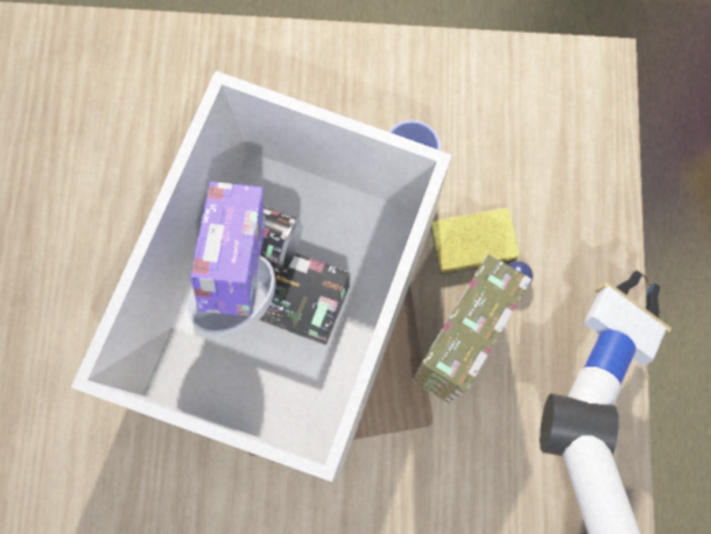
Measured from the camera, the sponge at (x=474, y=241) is 113.0 cm away.
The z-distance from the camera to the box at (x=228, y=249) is 90.7 cm.
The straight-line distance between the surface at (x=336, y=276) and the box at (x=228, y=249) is 21.2 cm.
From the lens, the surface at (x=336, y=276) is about 108.1 cm away.
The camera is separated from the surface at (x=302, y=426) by 109.8 cm.
